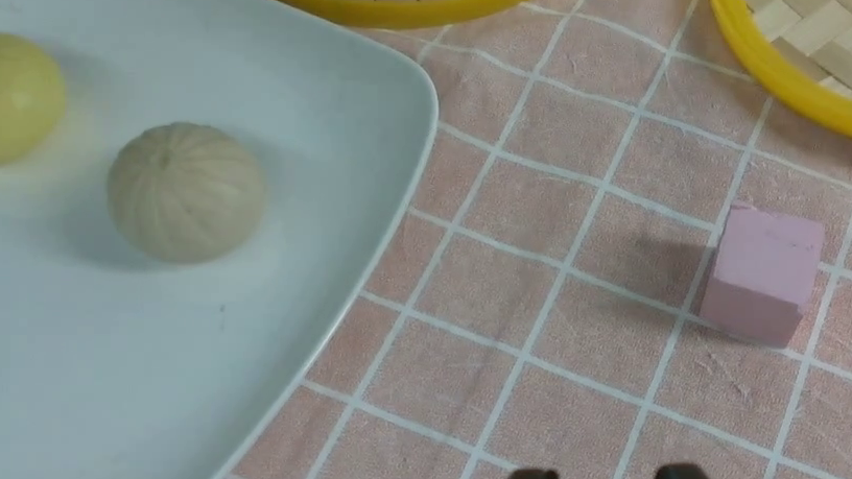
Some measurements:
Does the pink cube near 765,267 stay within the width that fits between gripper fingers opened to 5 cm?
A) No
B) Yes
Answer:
B
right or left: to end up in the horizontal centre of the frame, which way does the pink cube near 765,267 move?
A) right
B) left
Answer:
B
